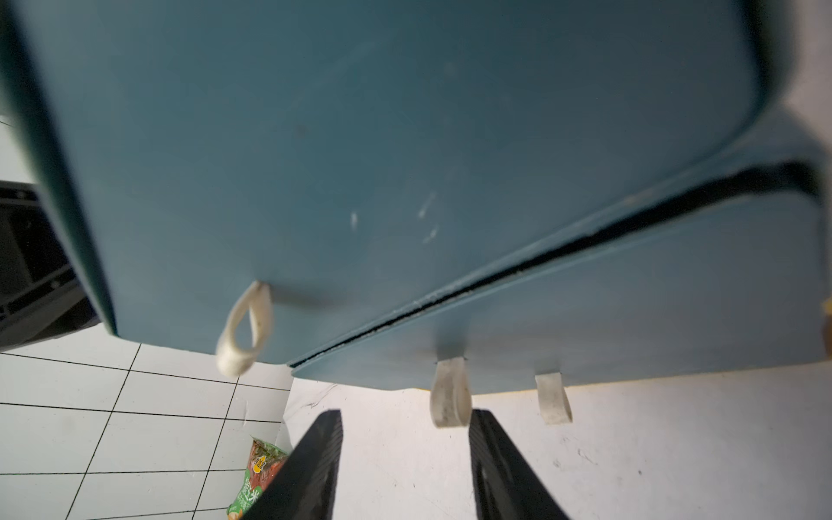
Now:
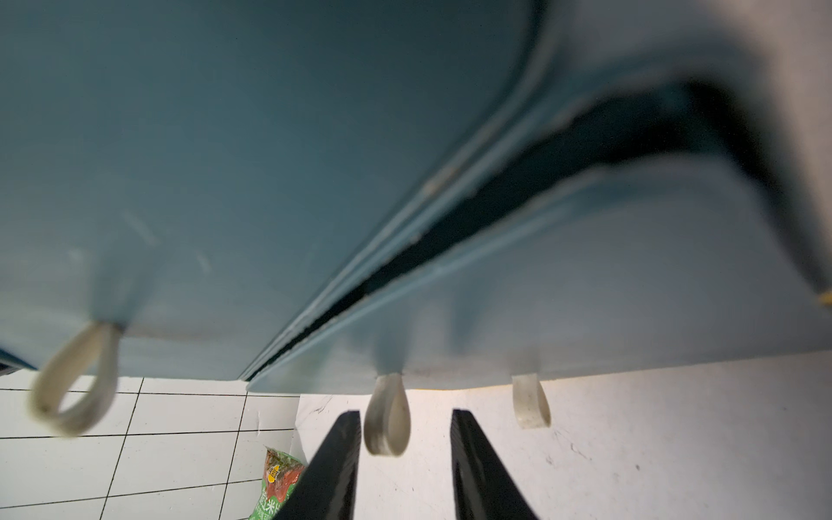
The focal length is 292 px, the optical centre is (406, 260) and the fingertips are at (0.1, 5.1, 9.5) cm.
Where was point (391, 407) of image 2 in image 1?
[458, 386]
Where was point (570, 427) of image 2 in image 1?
[578, 435]
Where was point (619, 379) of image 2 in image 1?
[627, 394]
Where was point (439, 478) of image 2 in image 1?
[443, 476]
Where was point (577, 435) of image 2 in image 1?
[585, 441]
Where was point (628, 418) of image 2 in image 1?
[634, 428]
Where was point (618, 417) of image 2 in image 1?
[625, 426]
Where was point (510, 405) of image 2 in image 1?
[532, 405]
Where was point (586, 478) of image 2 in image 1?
[591, 481]
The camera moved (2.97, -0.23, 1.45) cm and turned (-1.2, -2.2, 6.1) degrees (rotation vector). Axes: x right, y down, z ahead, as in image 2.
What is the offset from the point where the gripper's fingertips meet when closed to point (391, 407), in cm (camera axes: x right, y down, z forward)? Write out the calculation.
Match in image 1: (458, 386)
Lens distortion: small
Corrected for the turn = (458, 386) rotated by (1.2, 2.2, -6.1) degrees = (482, 373)
Disparity in x = 482 - 391 = 91 px
Pixels from centre = 482 - 406 = 76 px
Depth = (focal length * move right - pixels from centre * move ahead) / disparity = (292 * 2.97 - 76 * 1.45) / 91 = (867.24 - 110.2) / 91 = 757.04 / 91 = 8.3 cm
Right of the camera: about -0.4 cm
Down from the camera: about 3.9 cm
Offset = (right, down, depth) - fingertips = (-0.4, 3.9, 8.3) - (0.1, 5.1, 9.5) = (-0.5, -1.2, -1.2) cm
If I closed now, would that point be between the fingertips? maybe
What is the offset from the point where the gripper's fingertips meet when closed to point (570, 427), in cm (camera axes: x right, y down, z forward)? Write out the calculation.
Match in image 1: (578, 435)
Lens distortion: small
Corrected for the turn = (578, 435) rotated by (1.2, 2.2, -6.1) degrees = (609, 411)
Disparity in x = 609 - 570 = 39 px
Pixels from centre = 609 - 406 = 203 px
Depth = (focal length * move right - pixels from centre * move ahead) / disparity = (292 * 2.97 - 203 * 1.45) / 39 = (867.24 - 294.35) / 39 = 572.89 / 39 = 14.7 cm
Right of the camera: about 8.3 cm
Down from the camera: about 7.9 cm
Offset = (right, down, depth) - fingertips = (8.3, 7.9, 14.7) - (0.1, 5.1, 9.5) = (8.2, 2.8, 5.2) cm
If I closed now, would that point be between the fingertips? no
